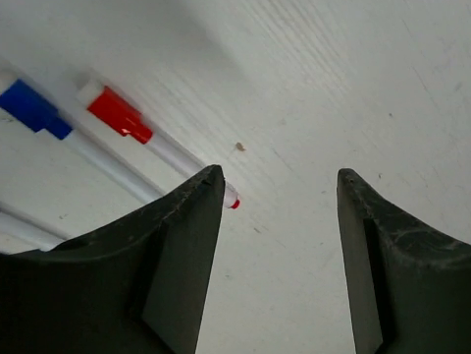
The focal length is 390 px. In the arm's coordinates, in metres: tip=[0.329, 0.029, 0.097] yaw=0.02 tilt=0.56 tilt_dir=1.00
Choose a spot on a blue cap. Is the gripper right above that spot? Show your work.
Blue cap: at (20, 99)
Where the gripper would land: (236, 103)
Offset right in the picture ≈ -0.103 m
Offset up in the picture ≈ 0.018 m
Picture right, in the arm's axes = (cos(yaw), sin(yaw)) = (cos(0.02), sin(0.02)) = (1.000, 0.020)
Picture up, in the arm's axes = (-sin(yaw), cos(yaw)) = (-0.020, 1.000)
Move = offset right · picture right + offset up · picture up = -0.103 · (1.000, 0.020) + 0.018 · (-0.020, 1.000) = (-0.103, 0.016) m
Target = tip + move = (0.329, 0.029) + (-0.103, 0.016) = (0.226, 0.045) m
Distance to move = √((-0.103)² + 0.016²) = 0.104 m
Lined up (within 0.02 m)? 0.104 ≥ 0.02, so no
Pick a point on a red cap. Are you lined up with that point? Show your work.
Red cap: at (109, 106)
Where the gripper would land: (236, 103)
Offset right in the picture ≈ -0.066 m
Offset up in the picture ≈ 0.009 m
Picture right, in the arm's axes = (cos(yaw), sin(yaw)) = (cos(0.02), sin(0.02)) = (1.000, 0.020)
Picture up, in the arm's axes = (-sin(yaw), cos(yaw)) = (-0.020, 1.000)
Move = offset right · picture right + offset up · picture up = -0.066 · (1.000, 0.020) + 0.009 · (-0.020, 1.000) = (-0.066, 0.008) m
Target = tip + move = (0.329, 0.029) + (-0.066, 0.008) = (0.263, 0.037) m
Distance to move = √((-0.066)² + 0.008²) = 0.066 m
Lined up (within 0.02 m)? 0.066 ≥ 0.02, so no
